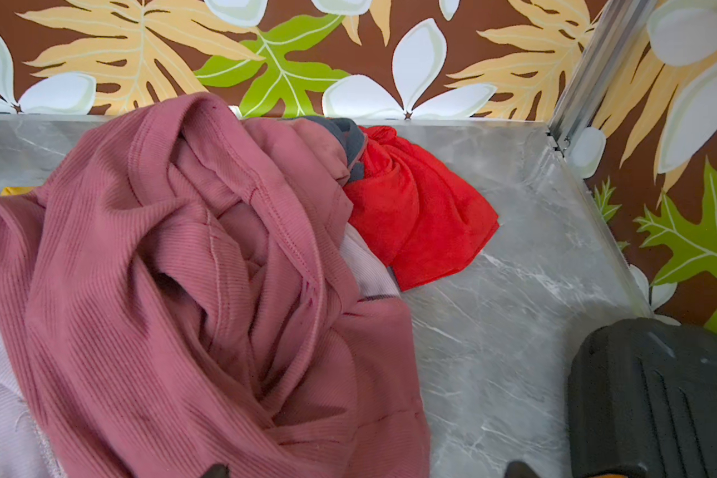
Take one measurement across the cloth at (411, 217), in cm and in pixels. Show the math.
Physical span: about 12.5 cm
Edge pixels: (364, 179), (468, 263)
Apparent span = sqrt((468 - 364)^2 + (263 - 179)^2) = 134 px
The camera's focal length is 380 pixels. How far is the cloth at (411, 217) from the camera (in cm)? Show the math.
Distance = focal length * physical span / apparent span = 380 * 12.5 / 134 = 35.4 cm
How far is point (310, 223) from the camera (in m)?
0.207
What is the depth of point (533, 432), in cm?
28.6
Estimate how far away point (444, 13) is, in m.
0.424
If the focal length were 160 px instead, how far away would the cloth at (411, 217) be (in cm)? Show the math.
Distance = focal length * physical span / apparent span = 160 * 12.5 / 134 = 14.9 cm
